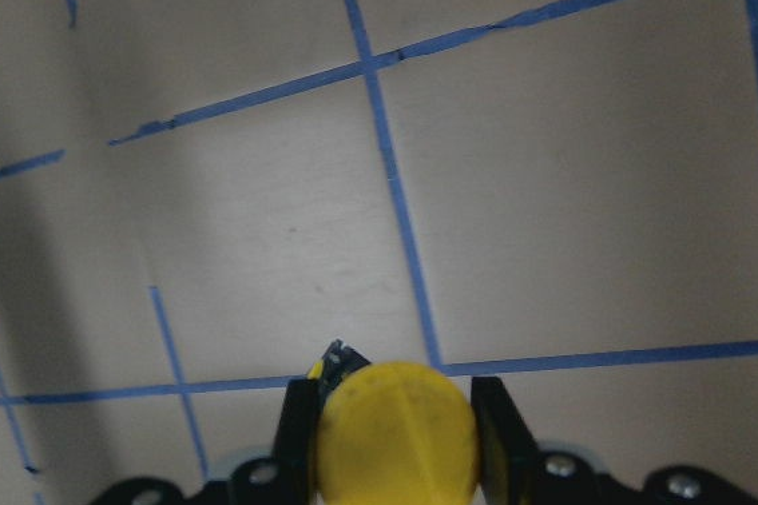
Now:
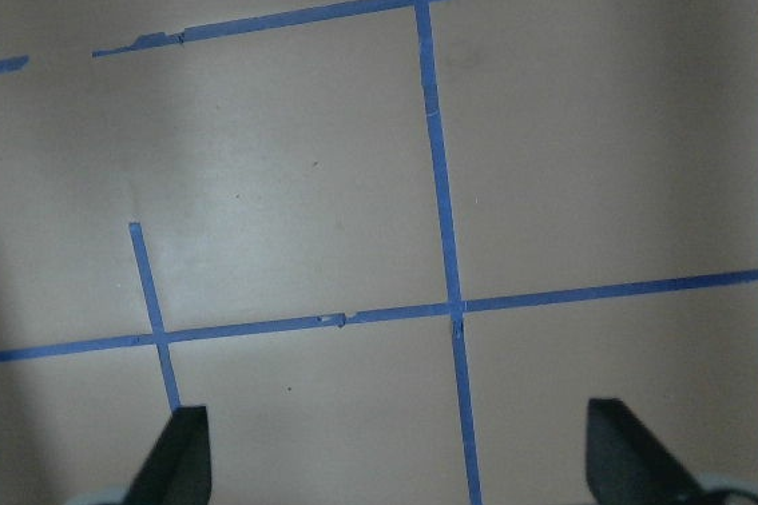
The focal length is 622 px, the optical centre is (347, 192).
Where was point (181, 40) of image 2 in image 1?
[172, 126]
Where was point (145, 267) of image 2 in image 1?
[165, 326]
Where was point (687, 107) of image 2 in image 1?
[666, 155]
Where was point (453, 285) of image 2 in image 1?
[432, 348]
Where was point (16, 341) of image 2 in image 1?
[78, 387]
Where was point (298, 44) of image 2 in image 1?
[266, 120]
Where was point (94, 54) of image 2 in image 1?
[108, 142]
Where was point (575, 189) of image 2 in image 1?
[549, 248]
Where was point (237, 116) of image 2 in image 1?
[222, 189]
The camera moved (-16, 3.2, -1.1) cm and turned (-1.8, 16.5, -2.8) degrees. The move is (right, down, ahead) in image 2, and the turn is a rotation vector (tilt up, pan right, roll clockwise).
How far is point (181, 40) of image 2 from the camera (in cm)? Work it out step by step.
In image 1: (172, 126)
Lens distortion: small
With the camera's turn undone = (172, 126) rotated by (1.8, -16.5, 2.8) degrees = (-41, 81)
Shift in x = -41 - 181 = -222 px
Pixels from centre = -41 - 347 = -388 px
Depth = (focal length × move right - pixels from centre × move ahead) / shift = (622 × (-16) - (-388) × (-1.1)) / (-222) = (-9952 - 426.8) / (-222) = -10378.8 / (-222) = 46.8 cm
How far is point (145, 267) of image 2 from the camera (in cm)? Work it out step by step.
In image 1: (165, 326)
Lens distortion: small
With the camera's turn undone = (165, 326) rotated by (1.8, -16.5, 2.8) degrees = (-59, 308)
Shift in x = -59 - 145 = -204 px
Pixels from centre = -59 - 347 = -406 px
Depth = (focal length × move right - pixels from centre × move ahead) / shift = (622 × (-16) - (-406) × (-1.1)) / (-204) = (-9952 - 446.6) / (-204) = -10398.6 / (-204) = 51.0 cm
